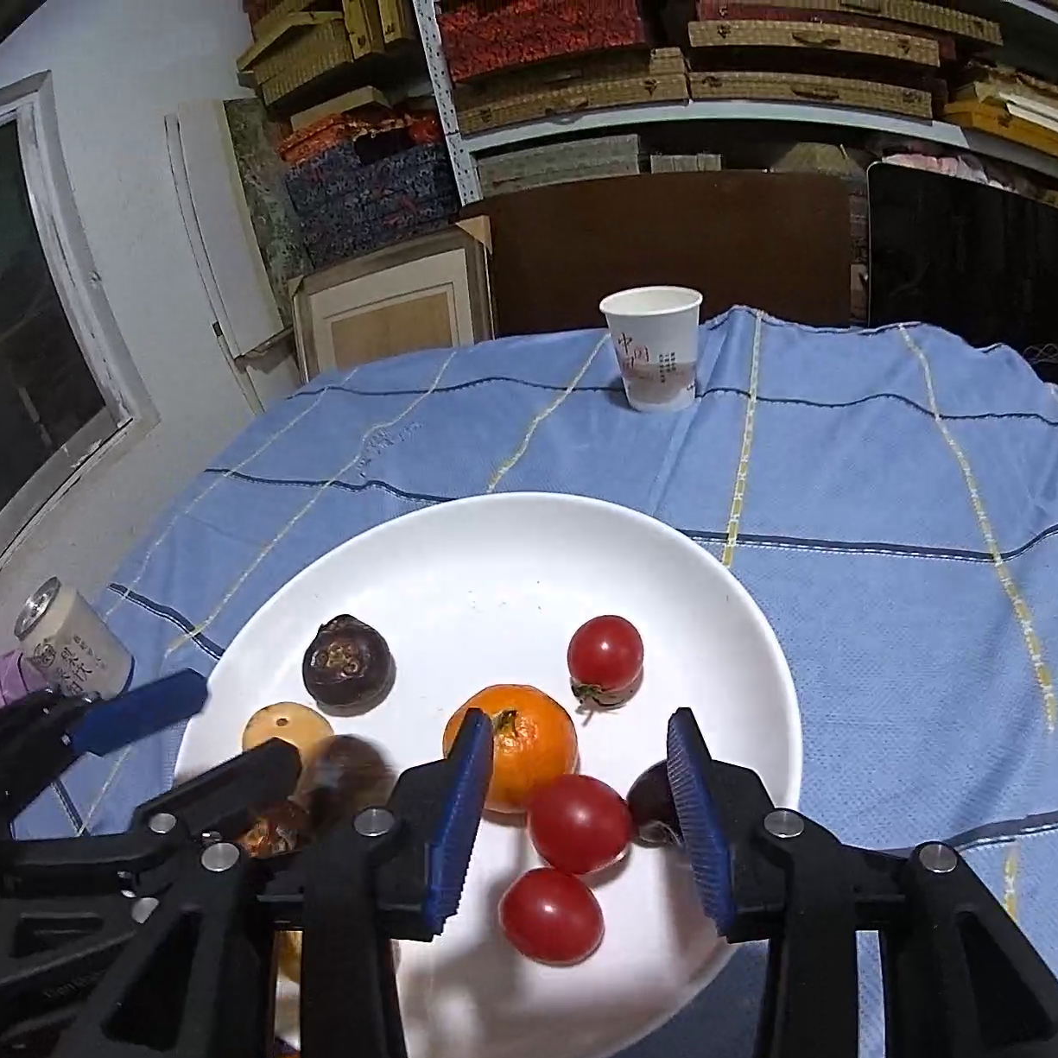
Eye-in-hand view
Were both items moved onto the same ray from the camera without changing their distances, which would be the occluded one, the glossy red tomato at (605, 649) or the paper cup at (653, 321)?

the paper cup

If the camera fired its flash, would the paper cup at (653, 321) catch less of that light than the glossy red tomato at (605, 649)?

yes

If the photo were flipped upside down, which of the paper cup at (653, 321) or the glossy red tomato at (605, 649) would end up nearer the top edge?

the glossy red tomato

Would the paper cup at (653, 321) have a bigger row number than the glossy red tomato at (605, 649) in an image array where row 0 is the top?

no

